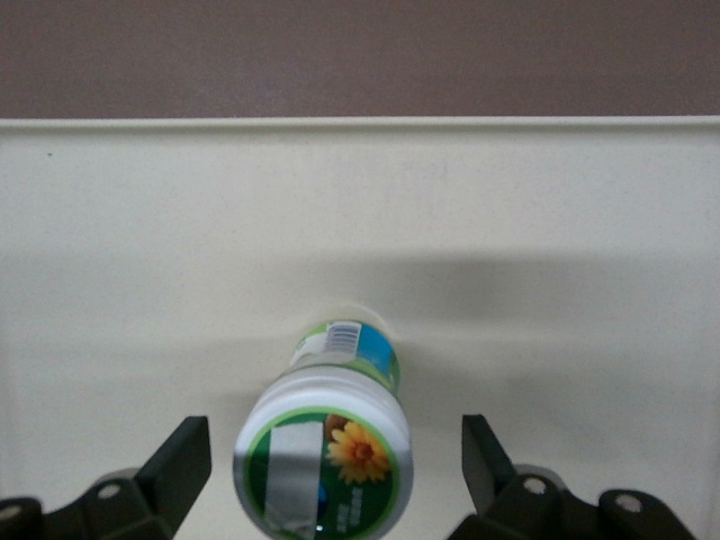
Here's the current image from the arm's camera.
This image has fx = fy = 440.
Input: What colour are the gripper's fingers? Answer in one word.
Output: Black
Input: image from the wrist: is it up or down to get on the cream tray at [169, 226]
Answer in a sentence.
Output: In my own camera frame, to point at the cream tray at [169, 226] I have to go up.
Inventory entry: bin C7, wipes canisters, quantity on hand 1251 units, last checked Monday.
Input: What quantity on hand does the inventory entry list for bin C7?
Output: The entry lists 1251 units on hand.
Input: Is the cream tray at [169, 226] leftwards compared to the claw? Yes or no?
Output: Yes.
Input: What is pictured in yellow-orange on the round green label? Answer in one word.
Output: Flower
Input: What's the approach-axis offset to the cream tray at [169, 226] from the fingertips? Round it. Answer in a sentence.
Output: The forward distance from the fingertips along the gripper's pointing direction to the cream tray at [169, 226] is 5 cm.
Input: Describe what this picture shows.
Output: A white plastic container with a green floral label sits on a pale surface between two dark gripper fingers.
